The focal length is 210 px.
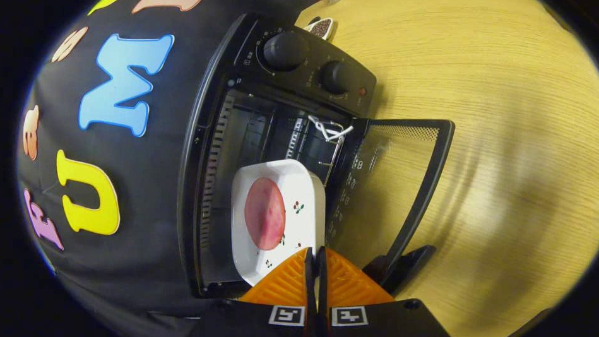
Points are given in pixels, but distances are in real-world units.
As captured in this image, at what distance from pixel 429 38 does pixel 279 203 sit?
26.7 cm

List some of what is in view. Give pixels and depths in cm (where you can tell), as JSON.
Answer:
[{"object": "toaster oven", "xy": [266, 125]}, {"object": "wooden table", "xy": [480, 94], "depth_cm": 12.2}, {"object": "white square plate", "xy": [303, 187], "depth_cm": 15.6}, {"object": "small white cord", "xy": [327, 132]}]

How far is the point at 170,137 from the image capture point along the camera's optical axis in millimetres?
520

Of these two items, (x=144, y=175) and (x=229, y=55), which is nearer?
(x=229, y=55)

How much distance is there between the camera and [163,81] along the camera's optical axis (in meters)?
0.461

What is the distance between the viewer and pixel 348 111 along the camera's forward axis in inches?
7.48

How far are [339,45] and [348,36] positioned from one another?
24 millimetres

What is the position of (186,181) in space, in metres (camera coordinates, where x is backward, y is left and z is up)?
(-0.140, 0.086, -0.011)

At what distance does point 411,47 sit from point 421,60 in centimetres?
2.9

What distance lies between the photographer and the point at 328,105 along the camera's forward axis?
0.590 feet

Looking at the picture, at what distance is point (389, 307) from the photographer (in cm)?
5.8

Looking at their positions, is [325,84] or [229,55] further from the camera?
[325,84]

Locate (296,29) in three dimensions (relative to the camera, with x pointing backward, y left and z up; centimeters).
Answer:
(-13.6, 0.7, 13.4)

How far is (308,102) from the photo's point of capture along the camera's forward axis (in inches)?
6.80

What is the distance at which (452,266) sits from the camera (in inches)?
5.10

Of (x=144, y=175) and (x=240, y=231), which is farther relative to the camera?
(x=144, y=175)

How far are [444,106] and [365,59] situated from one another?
0.453 feet

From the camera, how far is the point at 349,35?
263mm
